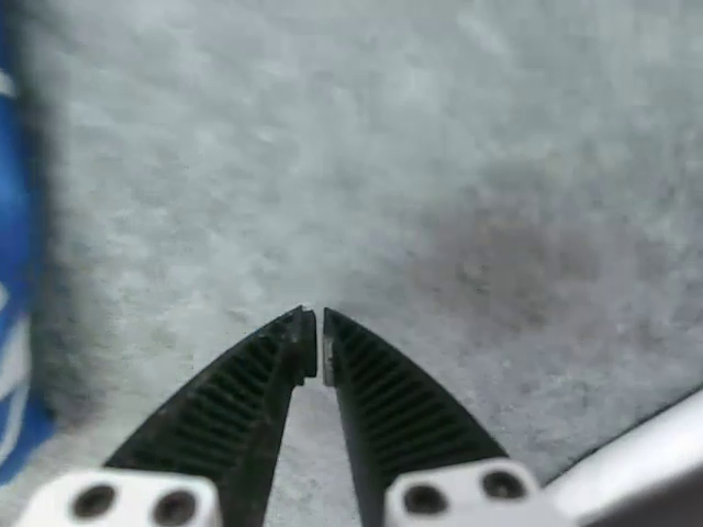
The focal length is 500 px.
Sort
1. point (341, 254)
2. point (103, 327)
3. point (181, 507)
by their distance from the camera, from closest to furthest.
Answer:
1. point (181, 507)
2. point (341, 254)
3. point (103, 327)

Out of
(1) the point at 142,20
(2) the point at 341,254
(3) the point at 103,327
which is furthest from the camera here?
(3) the point at 103,327

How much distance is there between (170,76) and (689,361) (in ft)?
0.484

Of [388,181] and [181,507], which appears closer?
[181,507]

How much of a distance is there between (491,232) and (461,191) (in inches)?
0.52

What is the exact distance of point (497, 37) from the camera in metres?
0.095

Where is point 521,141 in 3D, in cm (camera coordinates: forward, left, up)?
(10.5, -3.7, 2.4)

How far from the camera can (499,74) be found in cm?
9.8

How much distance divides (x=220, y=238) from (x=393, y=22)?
0.065 m

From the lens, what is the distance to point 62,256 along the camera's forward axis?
0.136m

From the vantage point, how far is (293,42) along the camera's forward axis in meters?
0.099

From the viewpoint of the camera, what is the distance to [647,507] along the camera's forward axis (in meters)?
0.134

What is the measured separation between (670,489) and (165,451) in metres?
0.129

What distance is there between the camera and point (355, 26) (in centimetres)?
9.6

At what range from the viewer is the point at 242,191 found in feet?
0.389

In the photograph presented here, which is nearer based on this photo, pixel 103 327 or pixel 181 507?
pixel 181 507

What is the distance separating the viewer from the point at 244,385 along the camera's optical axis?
0.102 m

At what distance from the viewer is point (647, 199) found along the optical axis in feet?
0.359

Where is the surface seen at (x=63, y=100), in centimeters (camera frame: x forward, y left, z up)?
(11.0, 6.2, 3.5)

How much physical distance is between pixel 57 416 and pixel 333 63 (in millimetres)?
160

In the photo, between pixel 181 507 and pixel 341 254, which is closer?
pixel 181 507

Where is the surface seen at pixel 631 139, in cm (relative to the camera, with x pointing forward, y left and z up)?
(10.3, -5.9, 2.4)

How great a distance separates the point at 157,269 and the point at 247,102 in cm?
5.5
